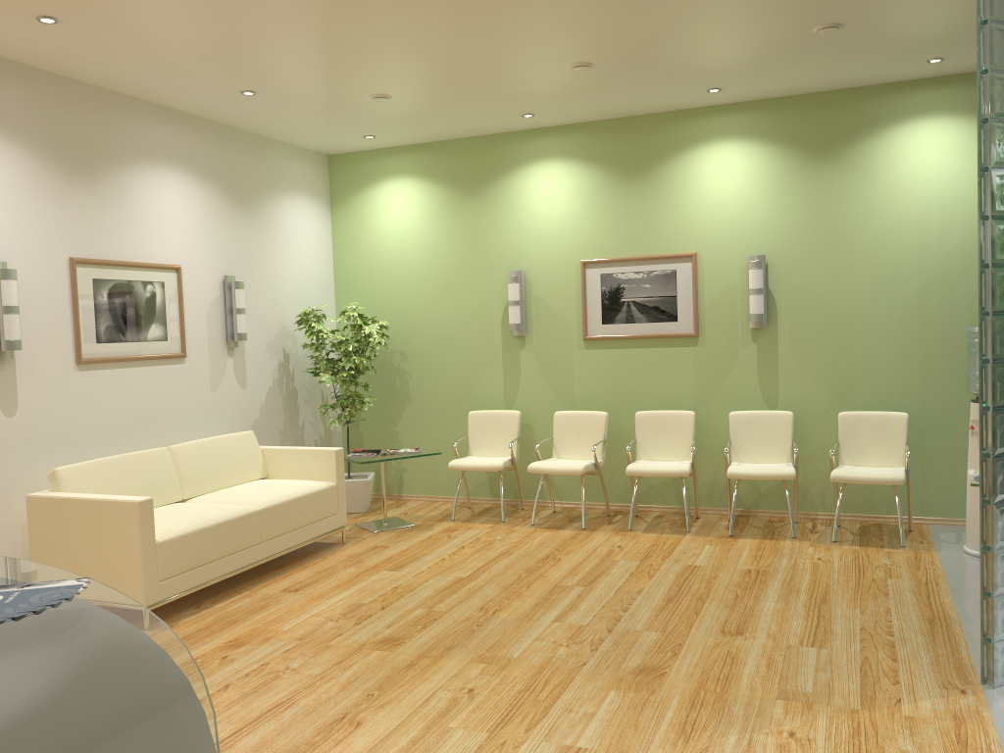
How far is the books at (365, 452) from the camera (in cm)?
719.0
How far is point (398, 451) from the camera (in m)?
7.237
